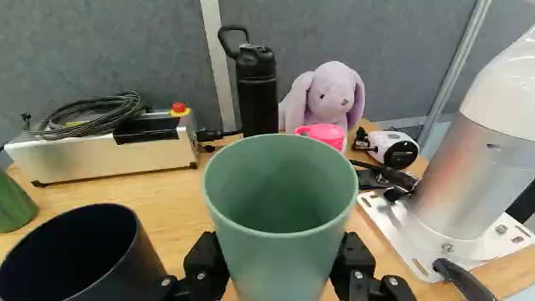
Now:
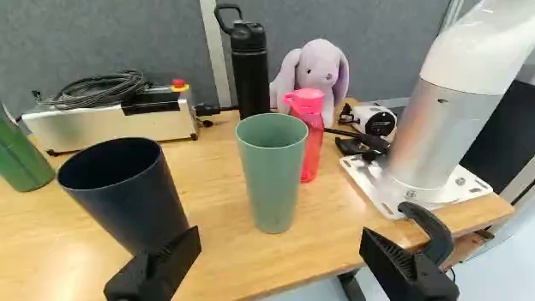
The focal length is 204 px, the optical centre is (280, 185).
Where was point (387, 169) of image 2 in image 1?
[414, 212]
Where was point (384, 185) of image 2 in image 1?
[412, 232]
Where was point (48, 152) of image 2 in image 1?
[33, 183]
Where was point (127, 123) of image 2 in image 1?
[119, 152]
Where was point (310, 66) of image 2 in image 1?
[324, 91]
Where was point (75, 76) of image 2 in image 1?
[68, 98]
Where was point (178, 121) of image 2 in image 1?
[176, 150]
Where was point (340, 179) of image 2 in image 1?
[358, 220]
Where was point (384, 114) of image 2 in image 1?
[406, 143]
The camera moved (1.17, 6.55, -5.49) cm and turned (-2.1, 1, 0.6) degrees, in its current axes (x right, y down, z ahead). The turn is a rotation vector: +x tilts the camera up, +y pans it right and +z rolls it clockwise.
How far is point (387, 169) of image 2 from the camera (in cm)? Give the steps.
Same point in image 1: (414, 212)
Lens distortion: small
Without the rotation = (414, 212) rotated by (2.1, -1, -0.6) degrees = (409, 203)
Parallax in y = 203 - 169 = 34 px
Pixels from centre = 203 - 185 = 18 px
Depth = (focal length × move down - pixels from centre × move ahead) / parallax = (204 × 6.55 - 18 × (-5.49)) / 34 = (1336.2 - (-98.82)) / 34 = 1435.02 / 34 = 42.2 cm
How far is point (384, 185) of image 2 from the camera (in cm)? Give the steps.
Same point in image 1: (412, 232)
Lens distortion: small
Without the rotation = (412, 232) rotated by (2.1, -1, -0.6) degrees = (406, 222)
Parallax in y = 222 - 185 = 37 px
Pixels from centre = 222 - 185 = 37 px
Depth = (focal length × move down - pixels from centre × move ahead) / parallax = (204 × 6.55 - 37 × (-5.49)) / 37 = (1336.2 - (-203.13)) / 37 = 1539.33 / 37 = 41.6 cm
